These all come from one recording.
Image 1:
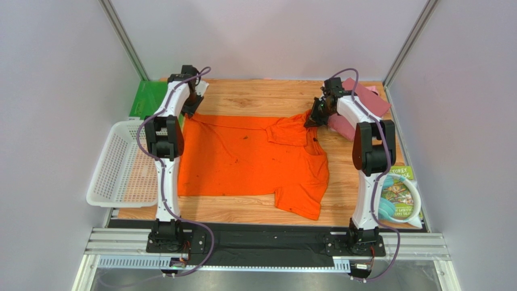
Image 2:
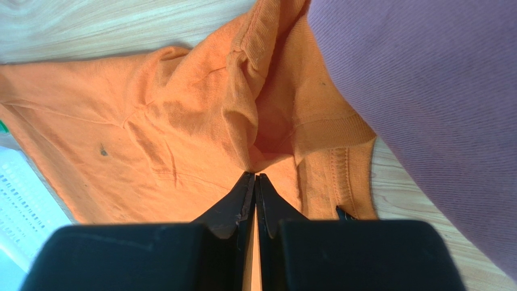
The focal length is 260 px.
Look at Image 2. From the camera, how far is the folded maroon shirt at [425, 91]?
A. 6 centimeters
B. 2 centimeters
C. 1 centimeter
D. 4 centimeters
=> A.
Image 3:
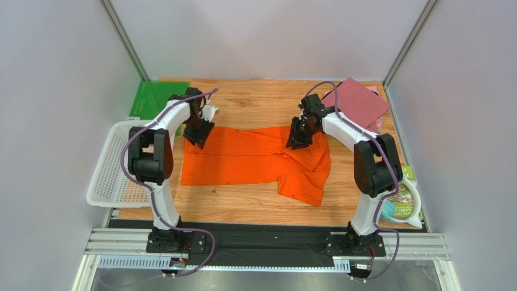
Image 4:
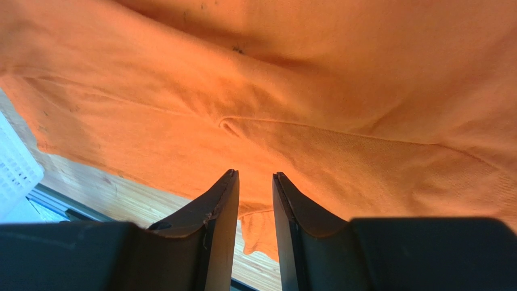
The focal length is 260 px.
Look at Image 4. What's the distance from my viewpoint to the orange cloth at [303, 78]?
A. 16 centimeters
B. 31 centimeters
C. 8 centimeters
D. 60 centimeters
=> A.
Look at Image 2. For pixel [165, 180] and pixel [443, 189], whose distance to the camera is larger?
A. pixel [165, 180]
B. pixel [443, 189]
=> A.
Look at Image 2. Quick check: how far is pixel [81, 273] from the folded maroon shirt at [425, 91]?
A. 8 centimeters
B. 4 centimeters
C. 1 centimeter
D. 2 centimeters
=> A.
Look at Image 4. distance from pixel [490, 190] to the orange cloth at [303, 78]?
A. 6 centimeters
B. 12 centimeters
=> B.
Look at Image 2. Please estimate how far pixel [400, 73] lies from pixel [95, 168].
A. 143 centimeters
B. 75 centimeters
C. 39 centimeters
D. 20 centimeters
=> C.
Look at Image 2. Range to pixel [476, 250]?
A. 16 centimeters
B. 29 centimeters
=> A.
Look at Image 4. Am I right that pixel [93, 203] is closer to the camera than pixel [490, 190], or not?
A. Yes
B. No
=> B.
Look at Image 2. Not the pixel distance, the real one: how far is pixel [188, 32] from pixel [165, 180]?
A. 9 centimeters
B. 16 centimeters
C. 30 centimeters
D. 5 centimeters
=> B.
